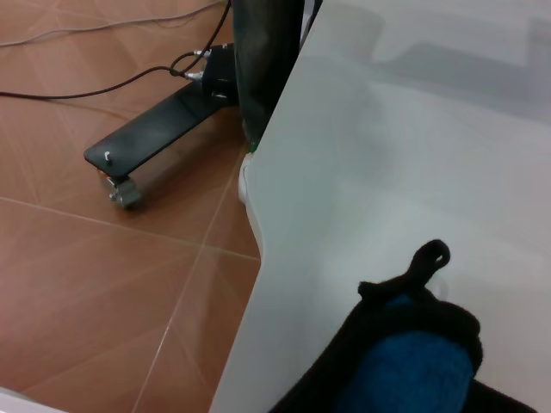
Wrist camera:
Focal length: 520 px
the camera and the spot at pixel x=450, y=169 more than 8 inches apart? Answer yes or no.
Answer: Yes.
Is the gap between the camera and the spot at pixel x=425, y=224 smaller than 5.7 inches? Answer yes or no.
Answer: No.
Find the real distance, not the image one, between the spot at pixel x=231, y=64 and the spot at pixel x=450, y=169. I need it in inches.
Answer: Around 45.5 inches.
Does the camera see the spot at pixel x=231, y=64 at a greater distance than the spot at pixel x=70, y=226? Answer yes or no.
Answer: Yes.
How far is the spot at pixel x=235, y=191 away from the spot at pixel x=425, y=224 (inches)?
Answer: Around 39.6 inches.
